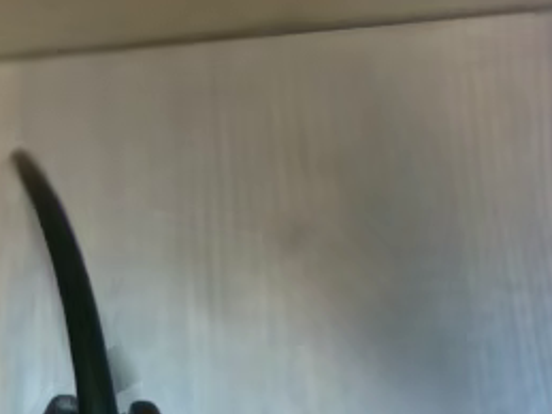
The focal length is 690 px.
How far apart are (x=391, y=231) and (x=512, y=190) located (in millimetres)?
71

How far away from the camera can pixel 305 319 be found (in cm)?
40.5

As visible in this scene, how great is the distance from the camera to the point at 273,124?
417 millimetres

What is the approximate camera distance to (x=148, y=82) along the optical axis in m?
0.414

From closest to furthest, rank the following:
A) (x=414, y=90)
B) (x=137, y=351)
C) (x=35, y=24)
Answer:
(x=35, y=24) → (x=137, y=351) → (x=414, y=90)

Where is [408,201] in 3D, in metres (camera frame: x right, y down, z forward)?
(0.072, -0.003, 0.419)

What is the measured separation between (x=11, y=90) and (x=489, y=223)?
29.0 cm

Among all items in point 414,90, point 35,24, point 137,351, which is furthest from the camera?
point 414,90

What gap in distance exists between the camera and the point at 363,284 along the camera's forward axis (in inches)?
16.16

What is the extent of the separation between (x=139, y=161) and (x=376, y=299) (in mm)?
156

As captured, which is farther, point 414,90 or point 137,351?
point 414,90

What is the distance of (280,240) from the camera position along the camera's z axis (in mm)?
409

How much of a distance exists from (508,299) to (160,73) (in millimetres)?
233

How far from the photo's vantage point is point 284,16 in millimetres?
409

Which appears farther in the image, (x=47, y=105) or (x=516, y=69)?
(x=516, y=69)

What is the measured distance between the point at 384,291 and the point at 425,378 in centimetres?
5.1

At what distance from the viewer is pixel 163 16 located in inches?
15.29

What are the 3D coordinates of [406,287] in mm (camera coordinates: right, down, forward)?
(69, 44, 413)

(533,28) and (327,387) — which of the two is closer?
(327,387)

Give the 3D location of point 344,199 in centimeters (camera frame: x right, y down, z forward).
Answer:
(3.7, -0.5, 41.6)

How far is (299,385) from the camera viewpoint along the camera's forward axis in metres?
0.401

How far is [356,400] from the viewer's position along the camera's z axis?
1.320 feet

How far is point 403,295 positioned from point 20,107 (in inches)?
9.86
